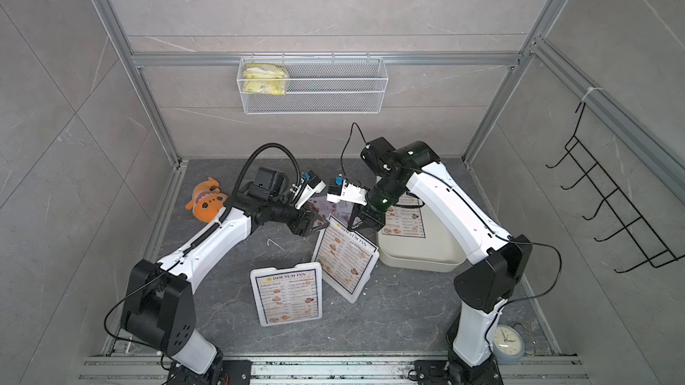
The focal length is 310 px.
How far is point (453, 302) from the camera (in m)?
0.874
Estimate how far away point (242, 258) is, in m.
0.970
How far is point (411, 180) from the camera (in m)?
0.566
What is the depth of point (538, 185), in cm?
92.3
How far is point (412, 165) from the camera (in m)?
0.555
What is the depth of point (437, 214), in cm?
54.6
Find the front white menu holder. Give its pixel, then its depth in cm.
(287, 295), 76.8 cm
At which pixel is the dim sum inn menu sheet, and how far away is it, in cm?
(292, 296), 76.9 cm
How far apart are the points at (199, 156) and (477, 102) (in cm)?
106.6
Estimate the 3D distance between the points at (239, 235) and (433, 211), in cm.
36.1
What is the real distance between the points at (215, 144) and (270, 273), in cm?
68.9
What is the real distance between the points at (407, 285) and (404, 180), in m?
0.458
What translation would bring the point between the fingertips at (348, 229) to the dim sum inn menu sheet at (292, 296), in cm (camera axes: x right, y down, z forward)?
-14.0, 16.8, 0.8
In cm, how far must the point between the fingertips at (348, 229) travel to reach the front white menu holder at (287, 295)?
22.6
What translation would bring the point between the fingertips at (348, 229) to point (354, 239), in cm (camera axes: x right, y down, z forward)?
1.4, 2.6, 0.3
